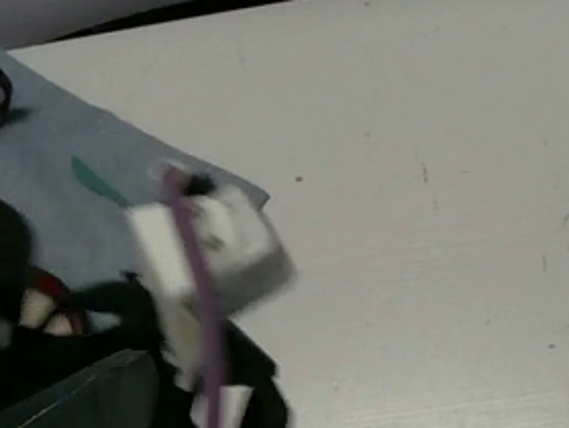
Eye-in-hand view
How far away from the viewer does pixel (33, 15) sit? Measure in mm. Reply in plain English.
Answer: It's roughly 909 mm from the lens.
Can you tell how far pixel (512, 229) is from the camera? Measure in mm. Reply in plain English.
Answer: 629 mm from the camera.
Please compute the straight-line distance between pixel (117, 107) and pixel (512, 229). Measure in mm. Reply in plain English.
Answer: ~415 mm
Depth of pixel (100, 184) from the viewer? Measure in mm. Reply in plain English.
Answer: Close to 772 mm.
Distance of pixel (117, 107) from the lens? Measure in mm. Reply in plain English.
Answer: Approximately 827 mm.
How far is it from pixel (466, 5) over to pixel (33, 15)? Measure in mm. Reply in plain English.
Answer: Looks like 459 mm.
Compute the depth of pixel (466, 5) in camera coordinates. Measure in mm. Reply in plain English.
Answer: Pixel (466, 5) sits about 767 mm away.
